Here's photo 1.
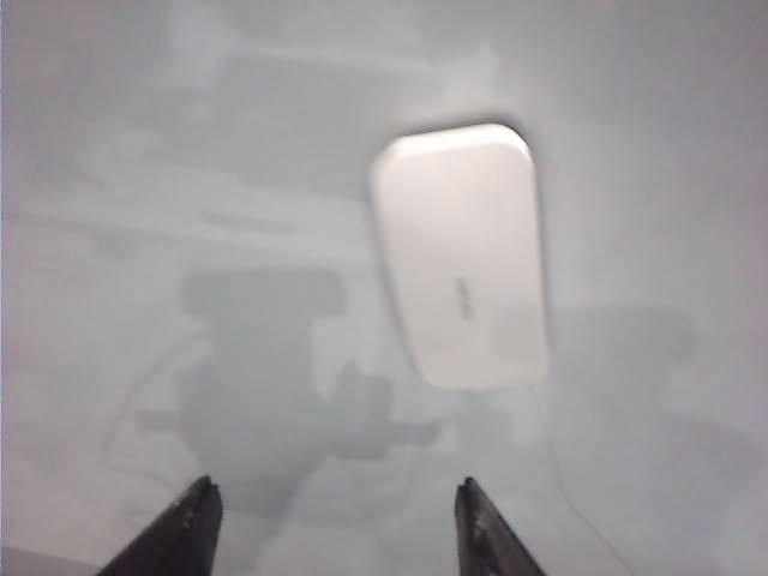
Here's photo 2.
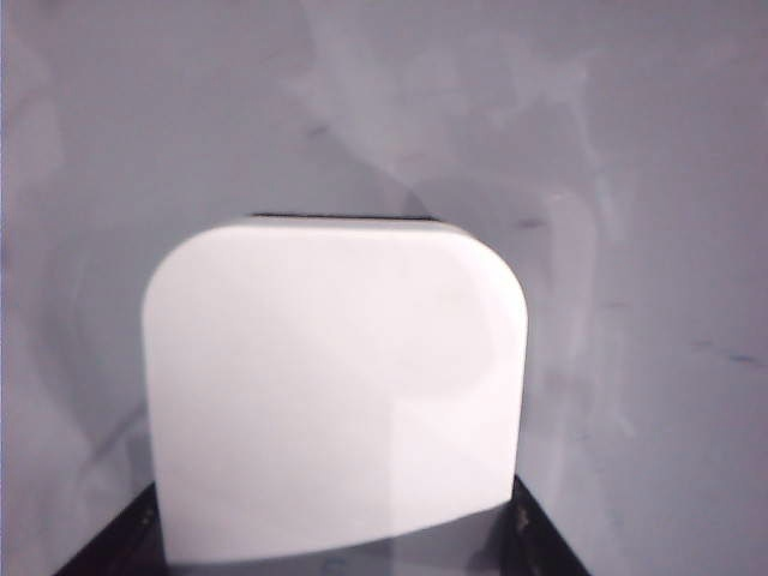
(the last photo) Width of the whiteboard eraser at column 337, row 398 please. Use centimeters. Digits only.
6.2
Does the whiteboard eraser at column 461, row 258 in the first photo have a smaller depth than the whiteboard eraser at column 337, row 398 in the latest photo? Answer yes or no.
no
